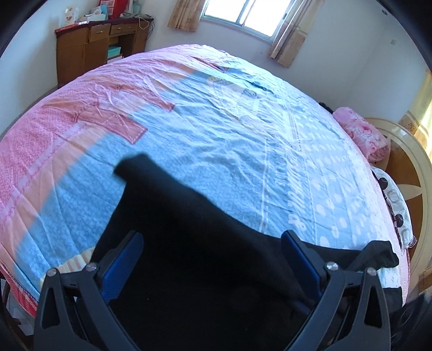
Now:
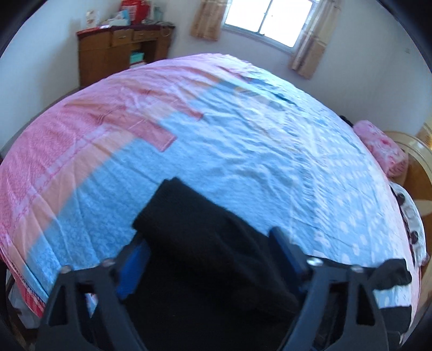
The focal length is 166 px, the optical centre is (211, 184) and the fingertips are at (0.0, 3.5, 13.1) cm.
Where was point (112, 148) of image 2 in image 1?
[86, 144]
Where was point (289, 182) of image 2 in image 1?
[261, 167]
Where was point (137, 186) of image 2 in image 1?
[109, 179]
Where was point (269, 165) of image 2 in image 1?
[239, 151]
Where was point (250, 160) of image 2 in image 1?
[220, 147]
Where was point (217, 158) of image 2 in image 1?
[186, 147]
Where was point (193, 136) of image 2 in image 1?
[164, 127]
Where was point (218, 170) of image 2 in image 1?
[187, 158]
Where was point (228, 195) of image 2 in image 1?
[196, 182]
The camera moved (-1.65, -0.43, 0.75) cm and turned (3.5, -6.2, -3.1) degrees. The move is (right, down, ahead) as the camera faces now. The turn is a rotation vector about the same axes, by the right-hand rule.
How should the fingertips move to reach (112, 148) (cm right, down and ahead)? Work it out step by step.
Match in image 1: (86, 144)
Lens distortion: too large to triangulate
Depth by eye: about 18.6 cm
Right of the camera: about -13.0 cm
Down from the camera: about -4.8 cm
From the fingertips = (right, down, depth) - fingertips = (-13.0, -4.8, 18.6) - (0.0, 3.5, 13.1) = (-13.0, -8.3, 5.5) cm
Would closing now pinch that exact spot? no
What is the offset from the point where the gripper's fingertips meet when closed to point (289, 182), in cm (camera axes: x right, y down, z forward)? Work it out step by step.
Match in image 1: (261, 167)
Lens distortion: small
With the camera's turn undone = (261, 167) rotated by (-3.5, 6.2, 3.1) degrees = (282, 180)
Shift in x = 282 - 289 = -7 px, too small to triangulate
Depth by eye: about 26.6 cm
Right of the camera: about 13.7 cm
Down from the camera: about -0.3 cm
From the fingertips = (right, down, depth) - fingertips = (13.7, -0.3, 26.6) - (0.0, 3.5, 13.1) = (13.7, -3.8, 13.5) cm
Would closing now pinch that exact spot? no
